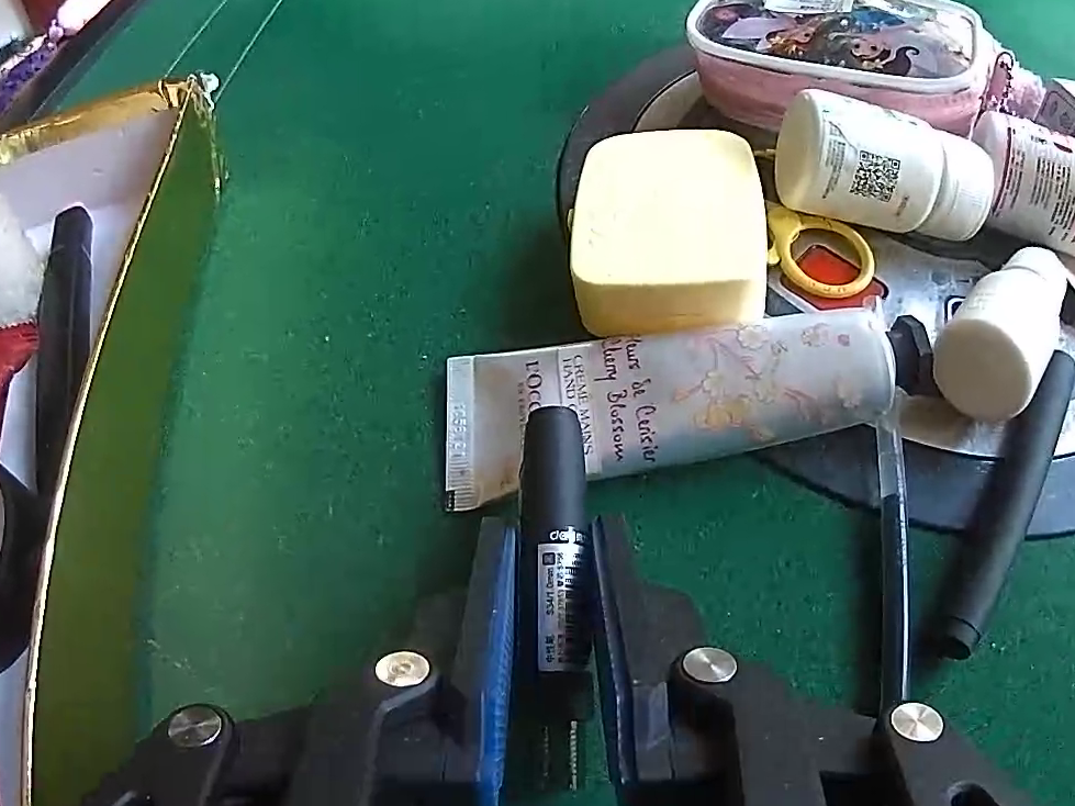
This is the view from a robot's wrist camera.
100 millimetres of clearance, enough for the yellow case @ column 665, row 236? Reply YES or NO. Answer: YES
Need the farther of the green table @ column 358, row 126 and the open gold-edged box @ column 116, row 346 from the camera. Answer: the green table
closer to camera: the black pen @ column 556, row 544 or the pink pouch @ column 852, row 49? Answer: the black pen
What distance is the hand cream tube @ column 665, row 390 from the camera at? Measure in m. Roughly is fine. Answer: 0.14 metres
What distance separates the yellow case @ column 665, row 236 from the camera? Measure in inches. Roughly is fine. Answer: 6 inches
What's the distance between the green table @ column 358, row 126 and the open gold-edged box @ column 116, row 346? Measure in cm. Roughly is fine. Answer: 13 centimetres
